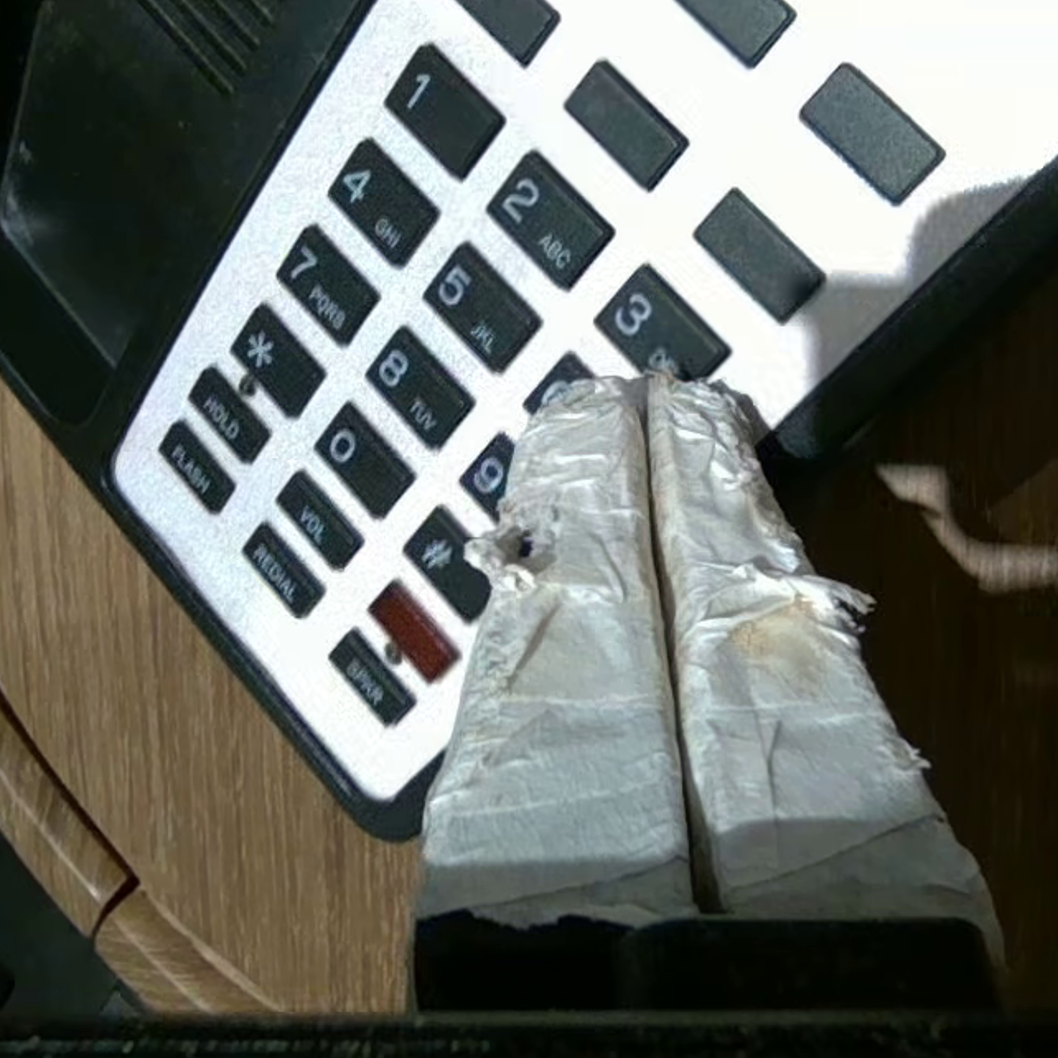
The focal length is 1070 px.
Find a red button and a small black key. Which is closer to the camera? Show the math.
Red button: pixel (421, 641), depth ≈ 17.1 cm
Small black key: pixel (758, 254), depth ≈ 13.1 cm
Comparison: 13.1 < 17.1
Closer to the camera: small black key
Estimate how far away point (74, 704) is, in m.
0.24
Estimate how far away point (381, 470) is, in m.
0.17
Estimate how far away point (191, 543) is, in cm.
19.0
